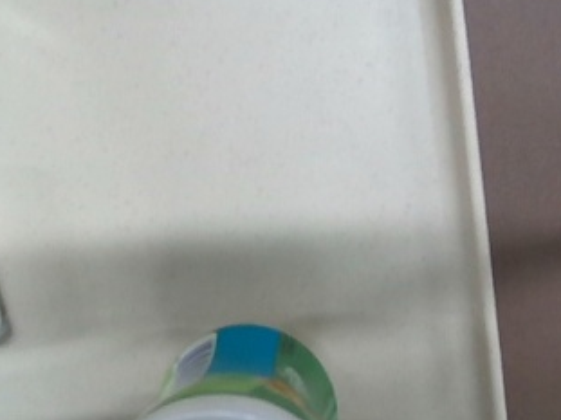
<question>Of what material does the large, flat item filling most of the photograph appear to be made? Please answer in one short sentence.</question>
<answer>It appears to be made of plastic.</answer>
<question>What is the depth value of the beige tray at <231, 63>? Round it. Say it as you would aloud.</question>
<answer>twenty centimetres</answer>
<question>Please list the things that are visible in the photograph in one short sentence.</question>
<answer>The photograph shows a tray with a raised rim, a round container with a printed label, part of a small object at the left edge, and another surface beyond the tray.</answer>
<question>What's the depth to pixel <163, 285>? Round it. Say it as you would aloud.</question>
<answer>twenty-two centimetres</answer>
<question>From the camera, how far is pixel <267, 287>? Round it. Say it as you would aloud.</question>
<answer>twenty-one centimetres</answer>
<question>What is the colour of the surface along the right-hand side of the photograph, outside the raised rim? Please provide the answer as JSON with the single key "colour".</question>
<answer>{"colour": "brown"}</answer>
